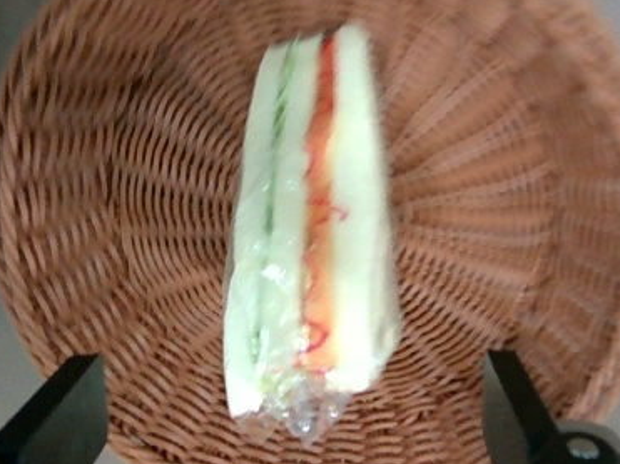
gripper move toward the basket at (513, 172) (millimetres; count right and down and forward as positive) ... (+73, -18, +139)
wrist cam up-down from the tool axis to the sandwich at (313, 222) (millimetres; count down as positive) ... -13
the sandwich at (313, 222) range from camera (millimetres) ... 233
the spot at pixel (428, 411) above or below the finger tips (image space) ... below
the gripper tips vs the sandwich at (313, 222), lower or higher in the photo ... lower
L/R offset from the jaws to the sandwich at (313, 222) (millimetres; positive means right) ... -13
